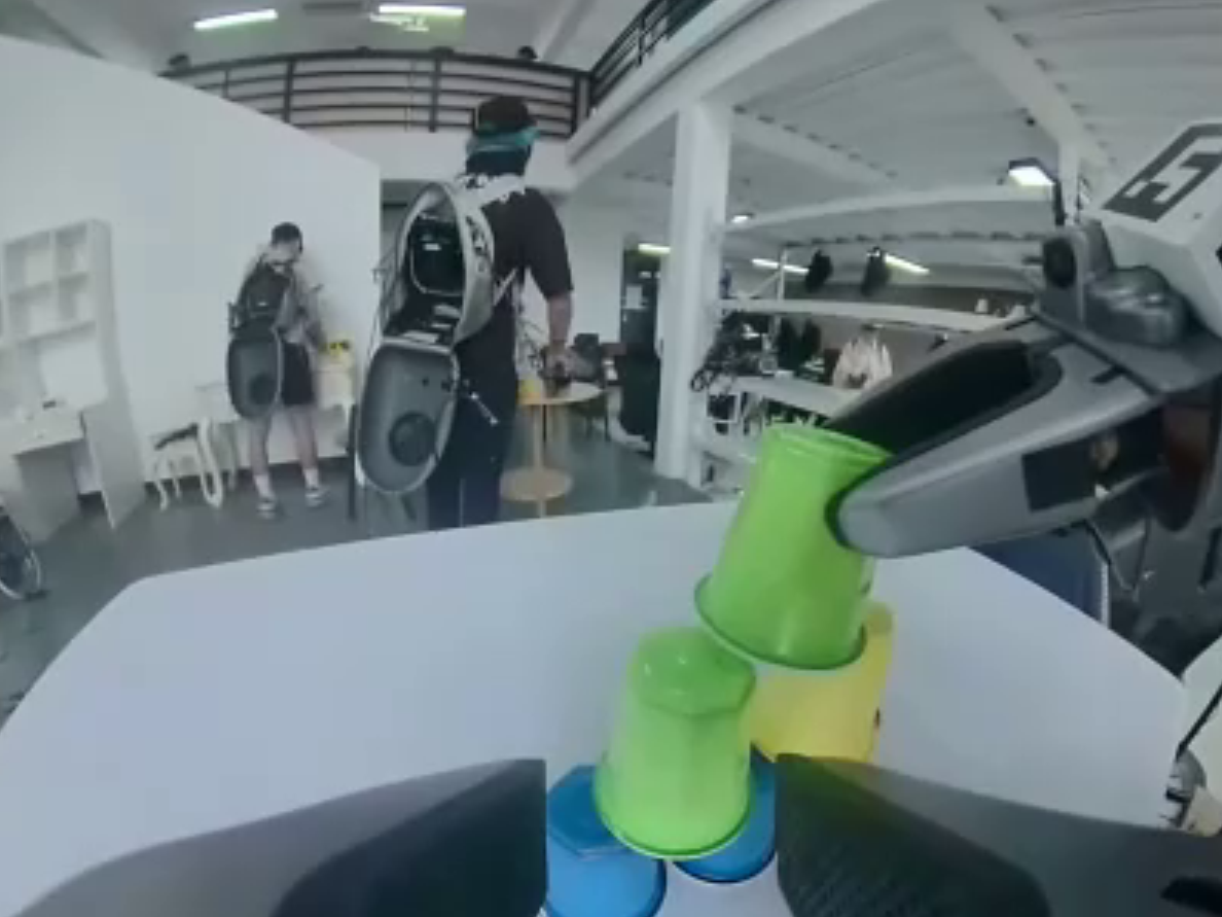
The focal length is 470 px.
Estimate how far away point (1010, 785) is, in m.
0.27
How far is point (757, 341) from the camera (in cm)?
268.4
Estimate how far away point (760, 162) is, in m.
3.45
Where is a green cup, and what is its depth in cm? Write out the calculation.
Pixel: (782, 597)
Edge pixels: (771, 661), (810, 426)
Size in the image = sqrt((810 - 771)**2 + (661 - 426)**2) = 238 px
Actual size ~ 8.1 cm
Distance = focal length * actual size / size in the image = 470 * 8.1 / 238 = 16.0 cm
